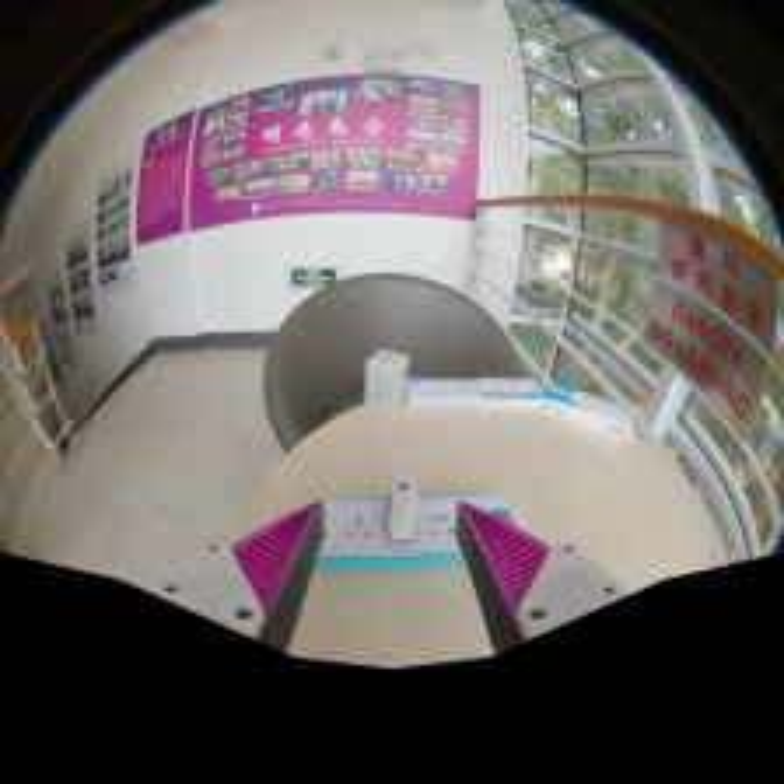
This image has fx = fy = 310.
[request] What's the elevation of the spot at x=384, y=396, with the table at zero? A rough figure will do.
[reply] 3 cm
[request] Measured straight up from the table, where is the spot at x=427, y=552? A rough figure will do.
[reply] 3 cm
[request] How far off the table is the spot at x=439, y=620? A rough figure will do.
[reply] 0 cm
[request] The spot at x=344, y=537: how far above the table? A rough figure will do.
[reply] 3 cm
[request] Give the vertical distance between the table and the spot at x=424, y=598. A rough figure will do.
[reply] 0 cm
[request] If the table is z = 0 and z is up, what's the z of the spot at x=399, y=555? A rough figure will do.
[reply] 3 cm
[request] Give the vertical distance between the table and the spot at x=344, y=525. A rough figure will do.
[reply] 3 cm
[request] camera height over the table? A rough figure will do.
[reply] 24 cm
